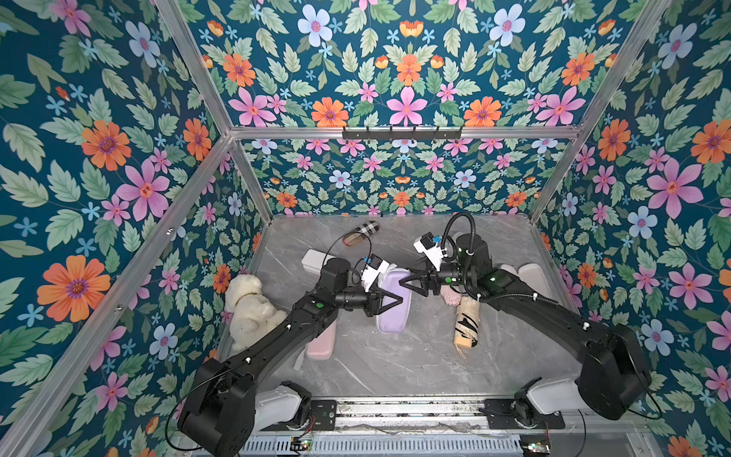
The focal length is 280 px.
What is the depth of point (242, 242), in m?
1.086
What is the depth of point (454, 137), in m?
0.947
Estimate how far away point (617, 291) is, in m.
0.842
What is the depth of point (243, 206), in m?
1.089
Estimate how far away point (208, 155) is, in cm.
86.0
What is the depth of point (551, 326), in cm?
49.9
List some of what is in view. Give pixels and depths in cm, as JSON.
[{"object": "cream plush teddy bear", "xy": [253, 317], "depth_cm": 82.7}, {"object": "metal hook rail", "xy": [367, 135], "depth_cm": 93.6}]
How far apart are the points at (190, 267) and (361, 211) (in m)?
0.668
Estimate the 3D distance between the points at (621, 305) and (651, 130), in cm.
48.8
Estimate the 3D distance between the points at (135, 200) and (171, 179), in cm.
12.3
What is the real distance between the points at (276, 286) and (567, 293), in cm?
107.6
